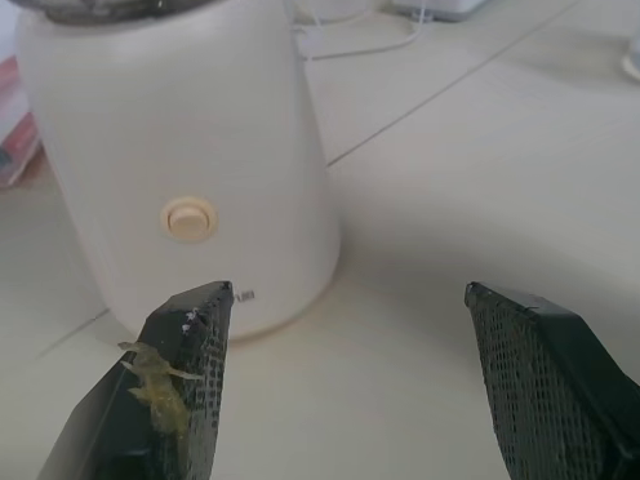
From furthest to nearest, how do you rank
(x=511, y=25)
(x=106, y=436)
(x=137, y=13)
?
1. (x=511, y=25)
2. (x=137, y=13)
3. (x=106, y=436)

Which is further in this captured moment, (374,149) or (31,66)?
(374,149)

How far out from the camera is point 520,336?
0.260ft

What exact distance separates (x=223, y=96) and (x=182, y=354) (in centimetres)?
13.8

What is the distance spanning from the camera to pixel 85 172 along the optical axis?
19.8 centimetres

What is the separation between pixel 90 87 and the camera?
6.97 inches

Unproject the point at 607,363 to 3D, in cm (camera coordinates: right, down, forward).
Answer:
(3.8, 1.6, 6.7)

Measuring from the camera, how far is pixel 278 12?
0.204m

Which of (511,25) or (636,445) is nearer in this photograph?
(636,445)

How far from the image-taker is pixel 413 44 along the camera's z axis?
19.59 inches

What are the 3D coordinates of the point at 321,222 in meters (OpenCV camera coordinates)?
(0.000, -0.009, 0.252)

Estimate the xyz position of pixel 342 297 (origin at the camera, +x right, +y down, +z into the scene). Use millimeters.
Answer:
(11, 31, 271)

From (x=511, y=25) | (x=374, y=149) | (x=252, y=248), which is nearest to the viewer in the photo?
(x=252, y=248)

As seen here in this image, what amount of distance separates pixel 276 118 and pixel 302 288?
9.0 cm

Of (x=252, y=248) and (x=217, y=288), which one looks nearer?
(x=217, y=288)

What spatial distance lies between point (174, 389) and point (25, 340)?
261 millimetres

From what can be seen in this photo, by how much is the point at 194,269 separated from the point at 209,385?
0.148m

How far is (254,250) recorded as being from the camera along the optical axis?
0.745ft

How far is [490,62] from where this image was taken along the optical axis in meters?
0.454

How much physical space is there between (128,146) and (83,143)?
0.019 meters

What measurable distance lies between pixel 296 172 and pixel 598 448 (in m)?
0.179

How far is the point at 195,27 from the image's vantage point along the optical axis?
0.569 ft

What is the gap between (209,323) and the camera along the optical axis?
81 mm
